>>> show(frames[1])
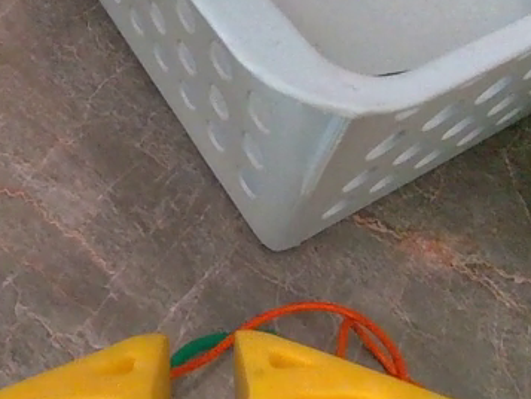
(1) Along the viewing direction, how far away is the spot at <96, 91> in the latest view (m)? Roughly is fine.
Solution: 0.17 metres
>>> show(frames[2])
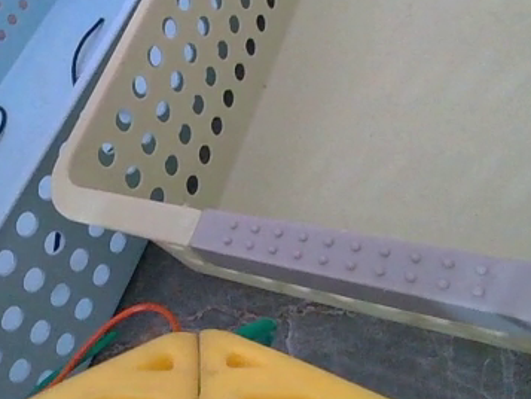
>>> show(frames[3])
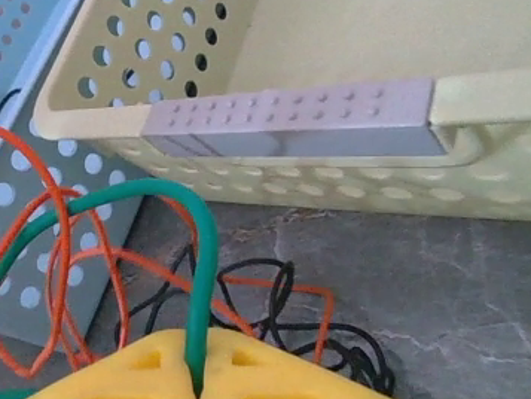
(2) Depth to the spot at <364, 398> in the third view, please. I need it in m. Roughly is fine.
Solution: 0.07 metres
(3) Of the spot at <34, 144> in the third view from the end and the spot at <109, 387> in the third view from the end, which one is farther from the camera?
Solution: the spot at <34, 144> in the third view from the end
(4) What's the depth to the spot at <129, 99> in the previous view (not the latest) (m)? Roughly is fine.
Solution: 0.20 metres
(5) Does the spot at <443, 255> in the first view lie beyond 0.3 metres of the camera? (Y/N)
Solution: N
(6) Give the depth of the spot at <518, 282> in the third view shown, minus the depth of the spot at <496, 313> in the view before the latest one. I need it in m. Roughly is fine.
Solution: 0.06 metres
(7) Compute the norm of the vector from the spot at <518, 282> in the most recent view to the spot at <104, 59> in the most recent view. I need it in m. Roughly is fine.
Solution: 0.16 metres
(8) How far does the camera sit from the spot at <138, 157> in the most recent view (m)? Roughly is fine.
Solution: 0.21 metres
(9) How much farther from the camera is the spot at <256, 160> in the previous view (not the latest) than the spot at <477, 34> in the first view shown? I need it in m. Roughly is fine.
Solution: 0.05 metres
